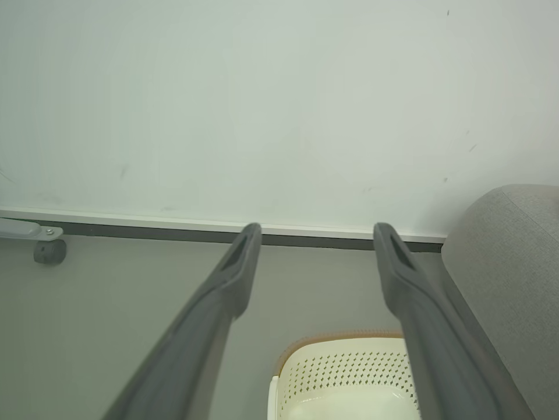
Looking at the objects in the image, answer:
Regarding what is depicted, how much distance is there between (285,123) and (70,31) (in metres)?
0.399

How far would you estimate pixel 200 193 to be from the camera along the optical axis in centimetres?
69.3

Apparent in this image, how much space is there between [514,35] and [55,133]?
94.0 cm

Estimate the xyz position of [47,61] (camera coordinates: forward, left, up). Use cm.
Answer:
(53.8, 41.1, 26.3)

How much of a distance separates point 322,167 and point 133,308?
1.659 ft

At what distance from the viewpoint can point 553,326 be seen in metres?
0.360

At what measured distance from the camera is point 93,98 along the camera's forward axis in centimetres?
57.5

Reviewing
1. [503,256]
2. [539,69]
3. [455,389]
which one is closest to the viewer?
[455,389]

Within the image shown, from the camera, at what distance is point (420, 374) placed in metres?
0.063

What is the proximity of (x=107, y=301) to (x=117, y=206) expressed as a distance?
22.2cm

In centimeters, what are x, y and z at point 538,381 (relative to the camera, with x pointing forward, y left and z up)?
(36.8, -41.1, -27.5)

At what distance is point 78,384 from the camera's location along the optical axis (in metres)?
0.480

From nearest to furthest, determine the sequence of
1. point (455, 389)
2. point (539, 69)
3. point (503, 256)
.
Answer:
1. point (455, 389)
2. point (503, 256)
3. point (539, 69)

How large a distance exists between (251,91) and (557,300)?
0.641m

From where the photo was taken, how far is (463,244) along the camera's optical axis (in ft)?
1.866

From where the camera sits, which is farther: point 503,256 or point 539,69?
point 539,69

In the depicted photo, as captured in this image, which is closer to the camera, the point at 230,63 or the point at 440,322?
the point at 440,322

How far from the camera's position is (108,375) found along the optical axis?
19.52 inches

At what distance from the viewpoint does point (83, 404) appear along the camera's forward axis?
0.457m

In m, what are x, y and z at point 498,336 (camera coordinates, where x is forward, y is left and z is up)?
(0.454, -0.405, -0.235)

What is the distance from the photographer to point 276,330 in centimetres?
58.7

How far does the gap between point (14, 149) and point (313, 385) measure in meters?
0.761
